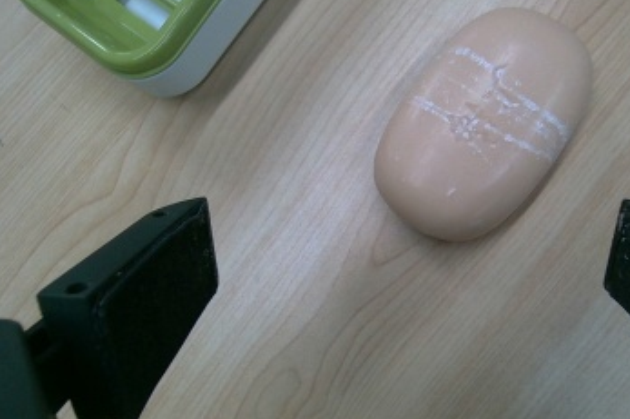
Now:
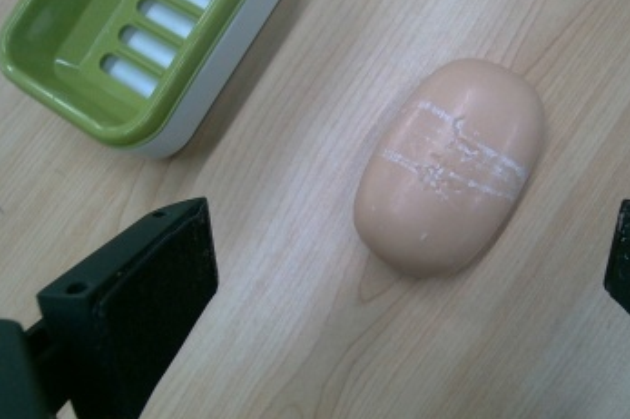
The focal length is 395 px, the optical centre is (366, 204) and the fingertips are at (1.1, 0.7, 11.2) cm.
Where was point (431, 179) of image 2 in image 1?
[464, 130]
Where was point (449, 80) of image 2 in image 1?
[491, 27]
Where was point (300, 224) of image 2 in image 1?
[314, 176]
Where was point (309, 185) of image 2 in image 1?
[327, 137]
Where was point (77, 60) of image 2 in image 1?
out of view
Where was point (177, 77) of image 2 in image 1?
[193, 7]
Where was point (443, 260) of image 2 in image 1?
[470, 220]
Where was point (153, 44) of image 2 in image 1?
out of view
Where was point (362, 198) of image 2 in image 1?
[385, 148]
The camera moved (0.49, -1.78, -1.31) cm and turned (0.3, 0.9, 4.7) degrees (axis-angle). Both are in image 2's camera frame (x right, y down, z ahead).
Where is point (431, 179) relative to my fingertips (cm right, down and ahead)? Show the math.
Same point in image 1: (464, 130)
Lens distortion: small
Corrected for the turn = (464, 130) rotated by (-0.3, -0.9, -4.7) degrees = (451, 125)
Disparity in y = 125 - 179 = -54 px
Pixels from centre = 125 - 204 = -79 px
Depth = (focal length · move down - pixels from centre · move ahead) / disparity = (395 · (-1.78) - (-79) · (-1.31)) / (-54) = (-703.1 - 103.49) / (-54) = -806.59 / (-54) = 14.9 cm
Right of the camera = (x - centre x) · depth / focal length = (431 - 366) · 14.9 / 395 = 2.5 cm
Down from the camera = (y - centre y) · depth / focal length = (179 - 204) · 14.9 / 395 = -0.9 cm
From the fingertips = (right, down, depth) - fingertips = (2.5, -0.9, 14.9) - (1.1, 0.7, 11.2) = (1.4, -1.6, 3.7) cm
If I closed now, would that point be between the fingertips? no
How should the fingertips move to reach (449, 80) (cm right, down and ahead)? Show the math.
Same point in image 1: (491, 27)
Lens distortion: small
Corrected for the turn = (491, 27) rotated by (-0.3, -0.9, -4.7) degrees = (469, 21)
Disparity in y = 21 - 80 = -59 px
Pixels from centre = 21 - 204 = -183 px
Depth = (focal length · move down - pixels from centre · move ahead) / disparity = (395 · (-1.78) - (-183) · (-1.31)) / (-59) = (-703.1 - 239.73) / (-59) = -942.83 / (-59) = 16.0 cm
Right of the camera = (x - centre x) · depth / focal length = (449 - 366) · 16.0 / 395 = 3.4 cm
Down from the camera = (y - centre y) · depth / focal length = (80 - 204) · 16.0 / 395 = -5.0 cm
From the fingertips = (right, down, depth) - fingertips = (3.4, -5.0, 16.0) - (1.1, 0.7, 11.2) = (2.3, -5.7, 4.8) cm
If I closed now, would that point be between the fingertips? no
